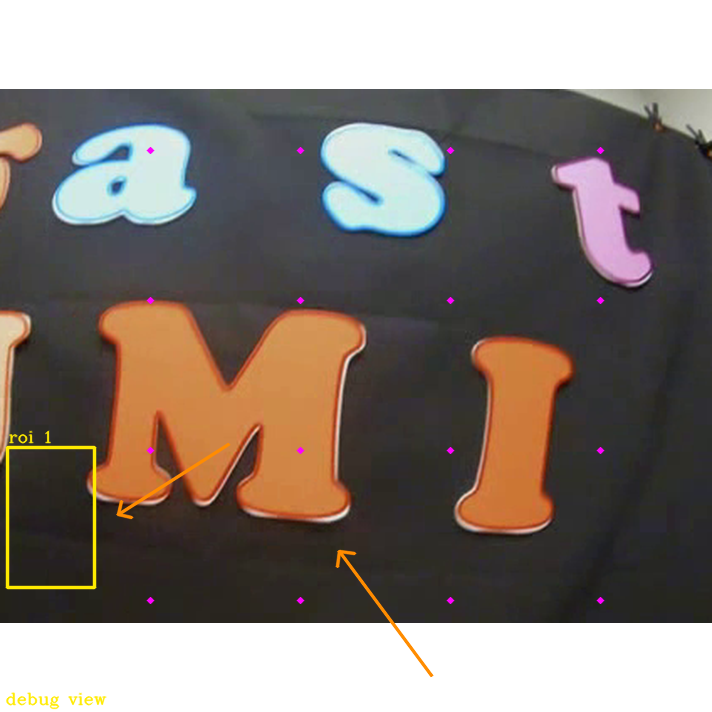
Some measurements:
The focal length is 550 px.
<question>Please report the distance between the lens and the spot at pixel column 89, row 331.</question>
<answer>725 millimeters.</answer>
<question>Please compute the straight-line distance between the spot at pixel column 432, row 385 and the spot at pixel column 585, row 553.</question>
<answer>367 millimeters.</answer>
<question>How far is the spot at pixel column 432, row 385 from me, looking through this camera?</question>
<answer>751 millimeters.</answer>
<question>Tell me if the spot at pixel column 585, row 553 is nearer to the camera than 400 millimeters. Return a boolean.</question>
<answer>False</answer>
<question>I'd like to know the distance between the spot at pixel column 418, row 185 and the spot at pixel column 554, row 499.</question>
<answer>554 millimeters.</answer>
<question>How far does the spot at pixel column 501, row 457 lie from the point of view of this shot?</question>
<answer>743 millimeters.</answer>
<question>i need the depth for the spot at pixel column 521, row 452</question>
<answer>748 millimeters.</answer>
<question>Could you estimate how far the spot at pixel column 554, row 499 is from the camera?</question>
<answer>740 millimeters.</answer>
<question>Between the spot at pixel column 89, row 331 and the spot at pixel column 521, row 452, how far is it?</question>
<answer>640 millimeters.</answer>
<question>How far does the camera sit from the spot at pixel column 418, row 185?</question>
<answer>816 millimeters.</answer>
